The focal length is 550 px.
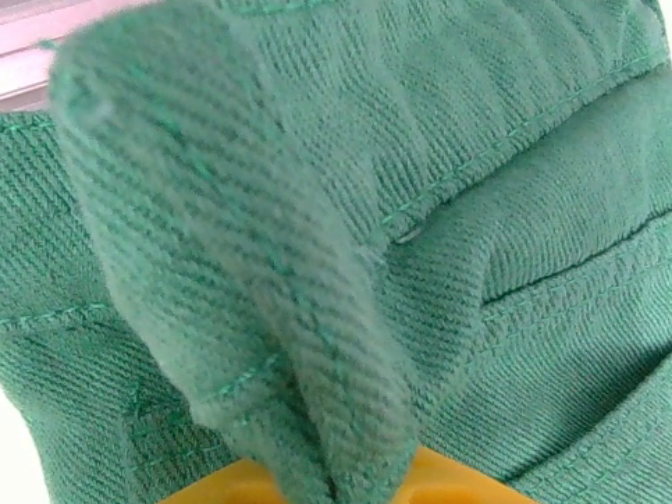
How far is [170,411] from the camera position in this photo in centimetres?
10.1

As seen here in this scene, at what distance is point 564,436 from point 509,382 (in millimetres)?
22

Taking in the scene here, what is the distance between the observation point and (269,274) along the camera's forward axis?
0.067m

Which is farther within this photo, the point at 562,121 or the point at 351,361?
the point at 562,121

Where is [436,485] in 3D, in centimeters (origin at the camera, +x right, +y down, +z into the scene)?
(1.3, 3.1, 7.2)

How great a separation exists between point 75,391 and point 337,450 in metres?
0.059

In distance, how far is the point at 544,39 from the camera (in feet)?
0.489

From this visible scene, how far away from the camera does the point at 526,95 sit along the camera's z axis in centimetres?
14.0

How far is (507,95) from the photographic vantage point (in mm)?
137

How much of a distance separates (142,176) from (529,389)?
0.338 feet

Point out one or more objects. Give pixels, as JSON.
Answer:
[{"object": "pants", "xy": [536, 274]}]

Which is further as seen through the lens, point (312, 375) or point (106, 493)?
point (106, 493)

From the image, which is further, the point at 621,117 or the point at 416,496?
the point at 621,117

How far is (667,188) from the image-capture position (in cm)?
16.1

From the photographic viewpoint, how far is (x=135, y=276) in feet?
0.224

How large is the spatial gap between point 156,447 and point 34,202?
49mm

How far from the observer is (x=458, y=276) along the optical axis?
114mm

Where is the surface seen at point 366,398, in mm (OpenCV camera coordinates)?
(4, 18, 68)
